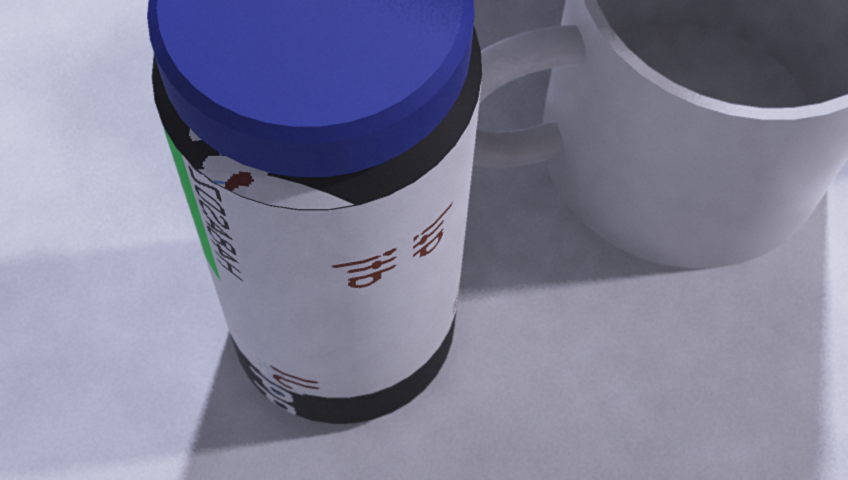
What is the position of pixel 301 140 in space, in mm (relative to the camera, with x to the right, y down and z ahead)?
(-20, -16, 198)

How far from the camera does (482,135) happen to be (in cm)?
33.1

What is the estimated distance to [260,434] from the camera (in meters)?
0.325

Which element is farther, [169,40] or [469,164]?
[469,164]

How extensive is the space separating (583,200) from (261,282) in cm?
12.8

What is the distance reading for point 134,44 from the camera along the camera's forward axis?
14.95 inches

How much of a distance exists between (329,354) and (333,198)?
0.071 m

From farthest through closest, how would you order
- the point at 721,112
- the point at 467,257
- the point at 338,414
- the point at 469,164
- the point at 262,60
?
the point at 467,257
the point at 338,414
the point at 721,112
the point at 469,164
the point at 262,60

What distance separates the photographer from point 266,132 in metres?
0.197

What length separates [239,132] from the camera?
0.199 meters

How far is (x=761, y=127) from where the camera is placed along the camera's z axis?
11.05 inches

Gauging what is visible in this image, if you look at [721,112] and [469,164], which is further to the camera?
[721,112]

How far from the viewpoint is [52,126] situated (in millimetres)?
366

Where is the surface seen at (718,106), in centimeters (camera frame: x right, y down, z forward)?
(6.7, -3.0, 27.9)

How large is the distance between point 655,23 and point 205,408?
181 mm

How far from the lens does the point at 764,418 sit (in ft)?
1.081

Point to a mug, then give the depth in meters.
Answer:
(677, 141), 0.294 meters

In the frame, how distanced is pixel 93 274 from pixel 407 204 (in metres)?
0.153
